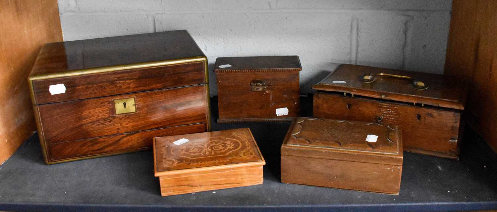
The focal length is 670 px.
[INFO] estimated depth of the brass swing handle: 120.0 cm
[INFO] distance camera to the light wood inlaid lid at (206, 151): 108.9 cm
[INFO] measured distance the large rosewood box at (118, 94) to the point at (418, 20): 63.0 cm
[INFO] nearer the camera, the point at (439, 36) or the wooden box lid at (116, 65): the wooden box lid at (116, 65)
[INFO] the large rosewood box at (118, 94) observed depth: 112.3 cm
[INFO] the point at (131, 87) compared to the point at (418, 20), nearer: the point at (131, 87)
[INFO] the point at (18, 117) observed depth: 120.4 cm
